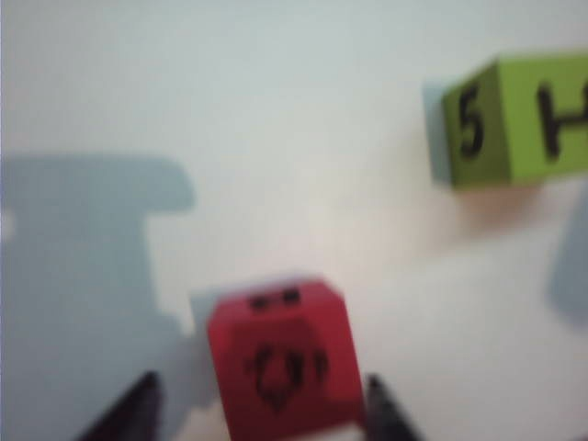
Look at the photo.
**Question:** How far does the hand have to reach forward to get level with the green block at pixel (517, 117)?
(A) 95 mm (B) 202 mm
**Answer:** A

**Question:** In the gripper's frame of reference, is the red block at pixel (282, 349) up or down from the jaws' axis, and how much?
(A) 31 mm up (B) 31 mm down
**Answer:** B

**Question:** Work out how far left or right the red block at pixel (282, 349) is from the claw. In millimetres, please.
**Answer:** 2 mm right.

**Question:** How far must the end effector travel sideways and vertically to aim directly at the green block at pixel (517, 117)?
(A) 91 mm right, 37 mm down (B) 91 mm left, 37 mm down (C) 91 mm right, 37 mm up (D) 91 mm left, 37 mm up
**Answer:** C

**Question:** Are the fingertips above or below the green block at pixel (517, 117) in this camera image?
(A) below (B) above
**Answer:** A

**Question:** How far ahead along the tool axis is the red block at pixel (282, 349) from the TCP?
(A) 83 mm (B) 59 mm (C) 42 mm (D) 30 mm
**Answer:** C

